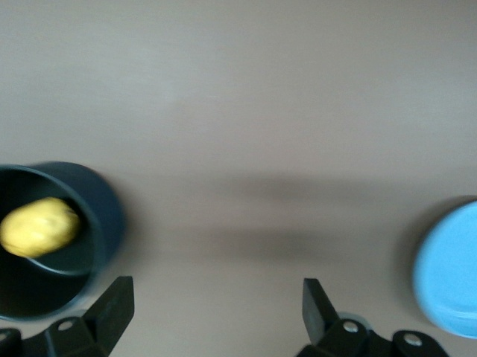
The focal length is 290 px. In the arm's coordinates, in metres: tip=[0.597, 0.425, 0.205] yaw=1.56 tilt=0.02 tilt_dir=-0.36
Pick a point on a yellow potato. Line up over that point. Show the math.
Yellow potato: at (40, 227)
Spot straight below the gripper: (231, 202)
Gap right in the picture ≈ -0.219 m
Gap up in the picture ≈ -0.015 m
Picture right, in the arm's axes = (cos(yaw), sin(yaw)) = (cos(1.56), sin(1.56)) = (0.011, 1.000)
Picture up, in the arm's axes = (-sin(yaw), cos(yaw)) = (-1.000, 0.011)
Move = gap right · picture right + gap up · picture up = -0.219 · (0.011, 1.000) + (-0.015) · (-1.000, 0.011) = (0.013, -0.219) m
Goal = tip + move = (0.597, 0.425) + (0.013, -0.219) = (0.610, 0.206) m
Distance to move = √(0.013² + (-0.219)²) = 0.219 m
Lined up before moving (within 0.02 m)? 0.219 ≥ 0.02, so no
